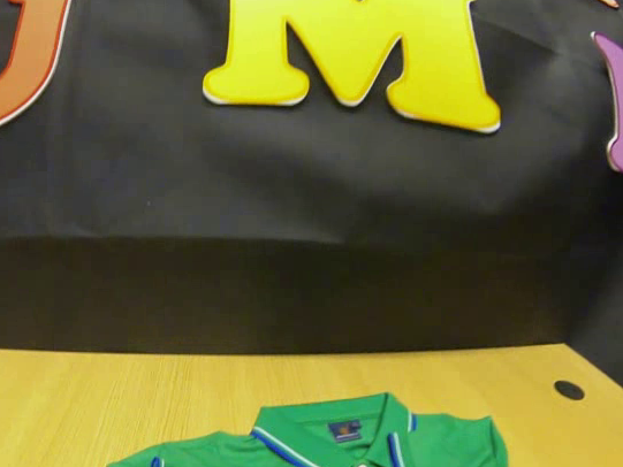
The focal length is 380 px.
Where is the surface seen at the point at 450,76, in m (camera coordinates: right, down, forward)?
(0.179, -0.219, 0.389)

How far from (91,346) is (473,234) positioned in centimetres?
52.4

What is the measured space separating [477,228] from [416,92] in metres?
0.206

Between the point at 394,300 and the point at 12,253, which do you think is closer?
the point at 12,253

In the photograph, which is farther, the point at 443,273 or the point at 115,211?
the point at 443,273

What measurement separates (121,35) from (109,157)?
0.155 meters

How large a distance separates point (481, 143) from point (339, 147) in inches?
7.73

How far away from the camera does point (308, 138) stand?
14.66 inches

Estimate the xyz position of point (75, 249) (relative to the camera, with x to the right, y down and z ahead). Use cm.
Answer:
(-25.3, 1.0, 34.1)

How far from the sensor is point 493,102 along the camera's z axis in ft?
1.343

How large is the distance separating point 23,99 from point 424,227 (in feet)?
1.569

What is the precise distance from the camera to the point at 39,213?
316 millimetres

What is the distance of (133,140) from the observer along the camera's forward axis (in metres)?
0.328

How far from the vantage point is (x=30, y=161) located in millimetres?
300

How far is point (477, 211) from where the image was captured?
1.478 feet

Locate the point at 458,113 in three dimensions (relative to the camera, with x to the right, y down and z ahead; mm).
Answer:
(184, -169, 403)

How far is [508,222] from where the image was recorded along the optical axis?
47.2 centimetres

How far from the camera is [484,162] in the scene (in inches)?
16.99

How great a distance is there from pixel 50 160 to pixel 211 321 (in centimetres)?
28.0

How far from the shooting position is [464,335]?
51.5 centimetres
